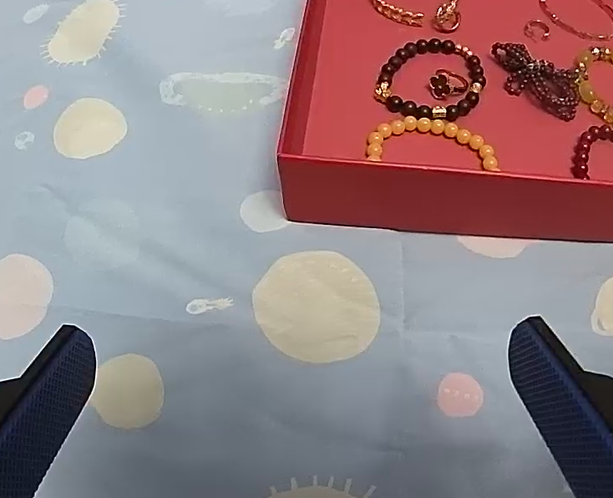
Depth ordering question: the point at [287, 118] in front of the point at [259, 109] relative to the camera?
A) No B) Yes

B

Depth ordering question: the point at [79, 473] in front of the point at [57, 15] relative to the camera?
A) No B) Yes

B

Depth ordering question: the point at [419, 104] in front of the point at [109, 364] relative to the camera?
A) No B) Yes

A

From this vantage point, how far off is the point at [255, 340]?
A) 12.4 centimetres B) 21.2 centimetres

B

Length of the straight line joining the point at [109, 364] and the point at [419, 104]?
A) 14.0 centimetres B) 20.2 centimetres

B

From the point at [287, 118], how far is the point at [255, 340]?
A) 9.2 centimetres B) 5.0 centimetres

A

